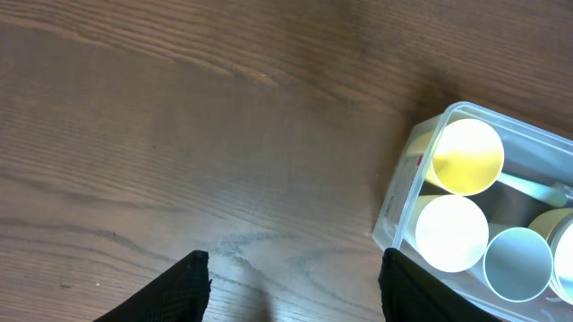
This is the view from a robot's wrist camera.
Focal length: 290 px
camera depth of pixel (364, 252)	38.0 cm.
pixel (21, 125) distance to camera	36.4 cm.
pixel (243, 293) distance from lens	37.5 cm.
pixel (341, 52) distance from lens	37.6 cm.
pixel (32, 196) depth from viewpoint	36.5 cm.
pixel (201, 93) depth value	37.1 cm.
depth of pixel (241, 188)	37.4 cm.
